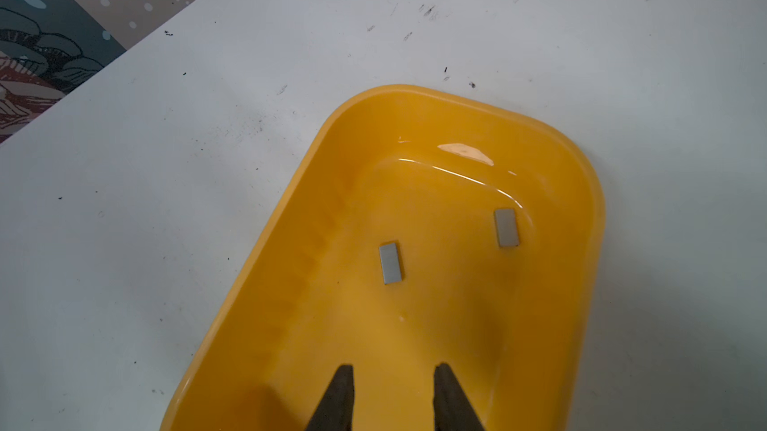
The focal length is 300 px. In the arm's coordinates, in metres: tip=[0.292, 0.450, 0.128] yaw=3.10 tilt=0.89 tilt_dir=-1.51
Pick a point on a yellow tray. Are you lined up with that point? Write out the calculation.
Yellow tray: at (582, 203)
Where the gripper would land if lowered vertically: (411, 363)
Error right in the image ~ 0.099 m
Error up in the image ~ 0.075 m
Image right, in the arm's axes = (cos(yaw), sin(yaw)) = (cos(3.10), sin(3.10)) = (-0.999, 0.042)
Image up, in the arm's axes = (-sin(yaw), cos(yaw)) = (-0.042, -0.999)
Move = error right * image right + error up * image up = 0.099 * (-0.999, 0.042) + 0.075 * (-0.042, -0.999) = (-0.102, -0.071) m
Target = tip + move = (0.292, 0.450) + (-0.102, -0.071) = (0.190, 0.379) m
Length of the move = sqrt((-0.102)**2 + (-0.071)**2) = 0.124 m
Lined up (within 0.02 m)? 0.124 >= 0.02, so no
